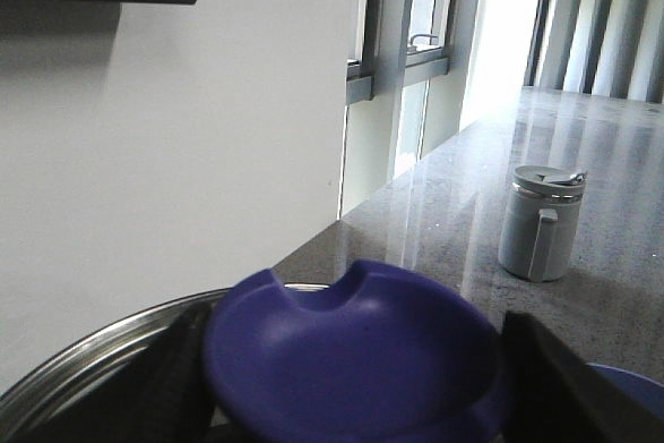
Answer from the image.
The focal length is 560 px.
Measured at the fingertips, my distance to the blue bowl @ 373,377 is 1.6 centimeters.
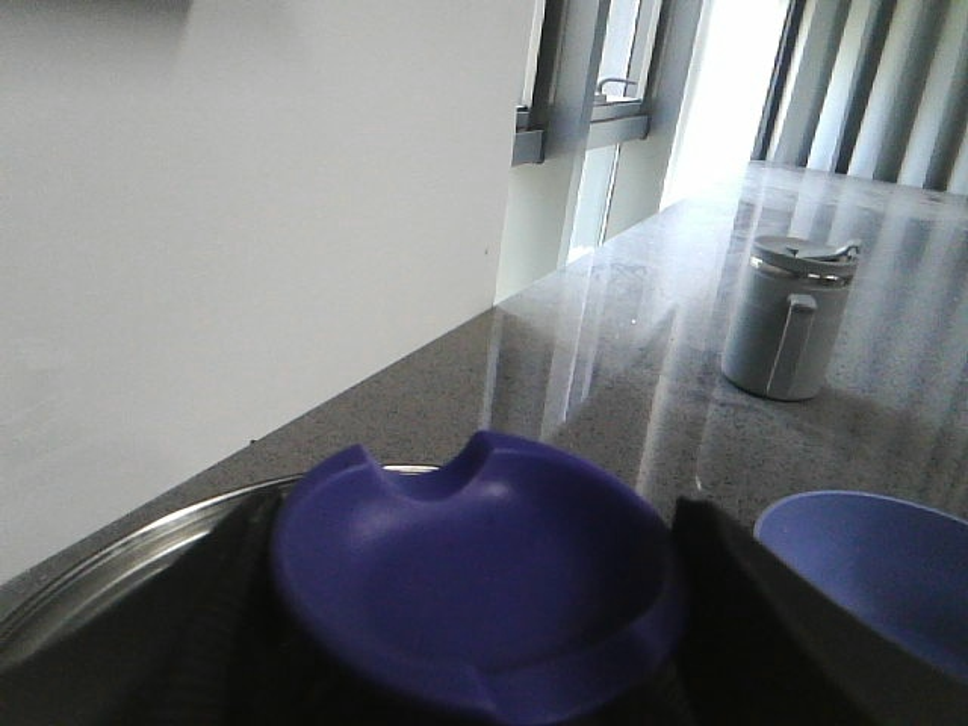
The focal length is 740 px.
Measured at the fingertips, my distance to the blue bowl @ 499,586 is 1.5 centimeters.
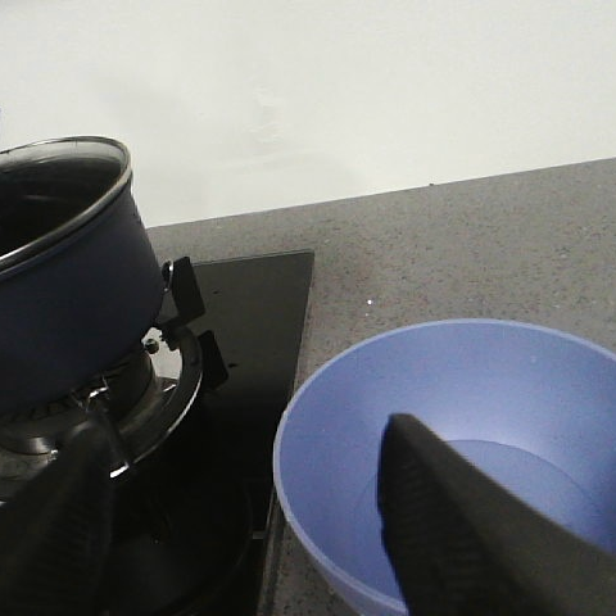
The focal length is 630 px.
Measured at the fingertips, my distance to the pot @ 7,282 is 21.8 centimeters.
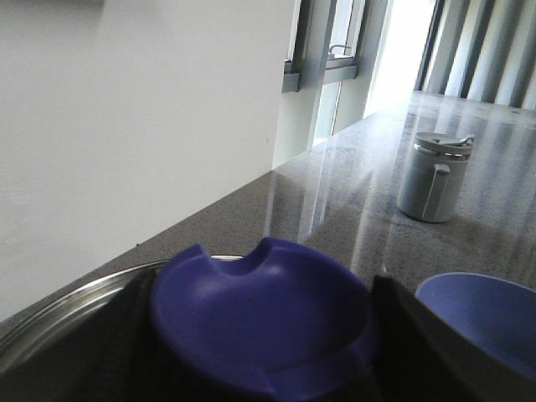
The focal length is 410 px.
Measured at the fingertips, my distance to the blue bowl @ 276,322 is 1.5 centimeters.
